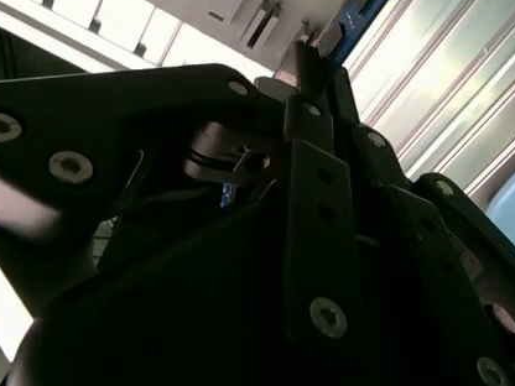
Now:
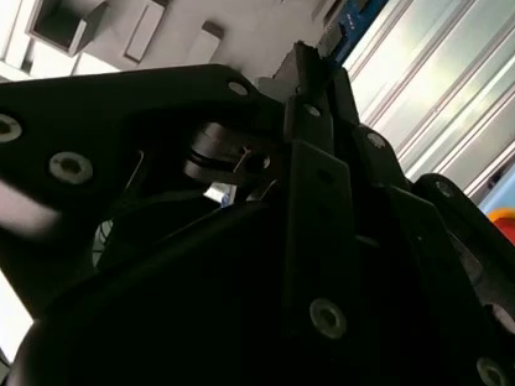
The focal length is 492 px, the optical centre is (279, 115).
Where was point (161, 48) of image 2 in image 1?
out of view
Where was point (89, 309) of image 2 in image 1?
on the gripper
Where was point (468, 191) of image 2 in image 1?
out of view
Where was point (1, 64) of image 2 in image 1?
out of view
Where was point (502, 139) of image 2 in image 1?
out of view
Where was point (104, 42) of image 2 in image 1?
out of view
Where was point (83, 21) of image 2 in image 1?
out of view
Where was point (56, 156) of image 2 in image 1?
on the gripper
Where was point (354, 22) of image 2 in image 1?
on the gripper
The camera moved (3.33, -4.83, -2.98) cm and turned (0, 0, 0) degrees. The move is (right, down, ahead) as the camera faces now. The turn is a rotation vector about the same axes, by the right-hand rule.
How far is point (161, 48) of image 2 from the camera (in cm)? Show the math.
In image 1: out of view, so can't triangulate
Estimated depth ~ 39.1 cm
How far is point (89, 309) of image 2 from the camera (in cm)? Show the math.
In image 1: it moves with the camera, so can't triangulate
Estimated depth ~ 5.9 cm
